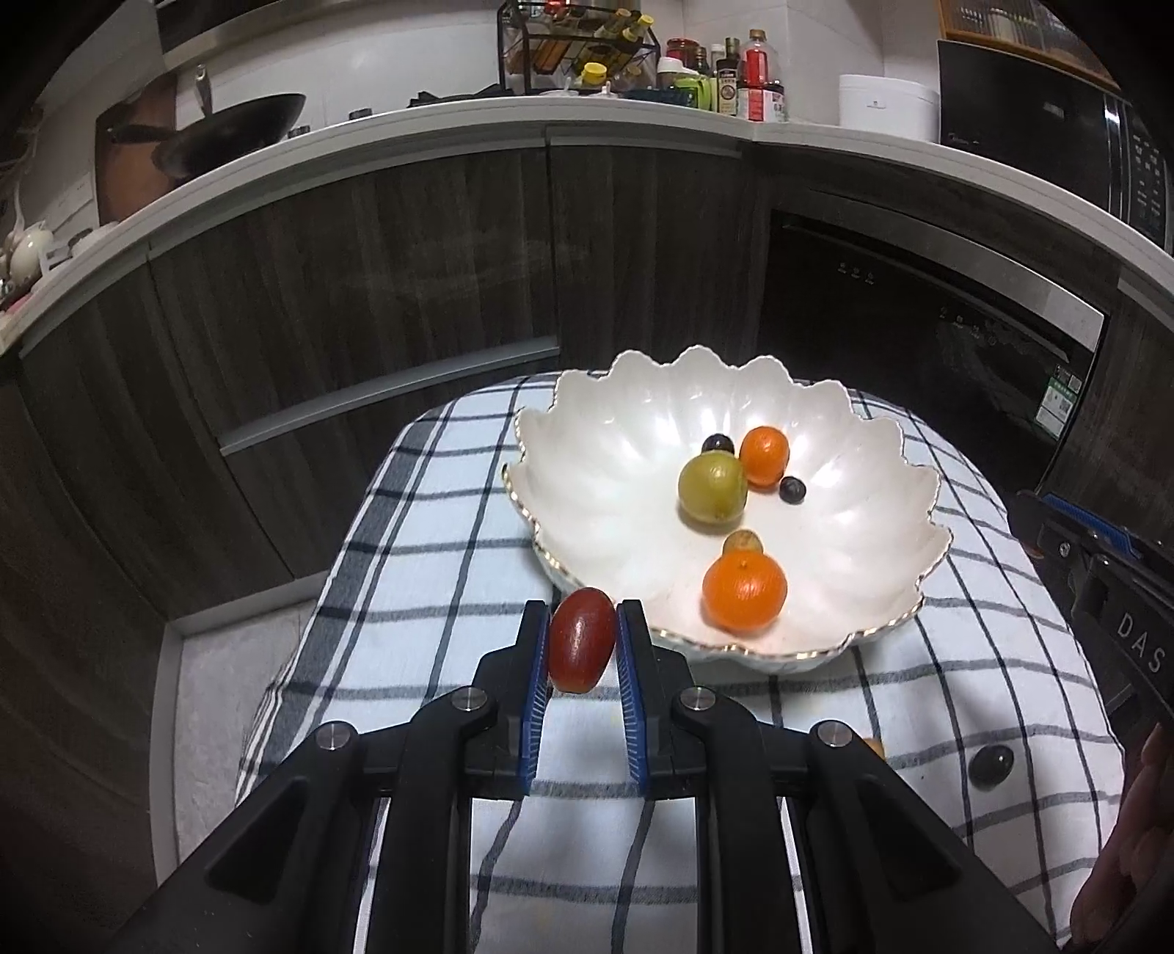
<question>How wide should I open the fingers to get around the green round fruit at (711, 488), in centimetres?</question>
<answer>4.5 centimetres</answer>
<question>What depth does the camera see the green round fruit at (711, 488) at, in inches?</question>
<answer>10.7 inches</answer>
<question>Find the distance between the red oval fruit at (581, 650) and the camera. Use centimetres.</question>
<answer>10.5 centimetres</answer>
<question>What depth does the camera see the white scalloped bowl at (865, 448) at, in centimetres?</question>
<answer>30.0 centimetres</answer>
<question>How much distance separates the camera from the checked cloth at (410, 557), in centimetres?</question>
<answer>28.7 centimetres</answer>
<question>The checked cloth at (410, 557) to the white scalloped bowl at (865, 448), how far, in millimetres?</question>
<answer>345 millimetres</answer>
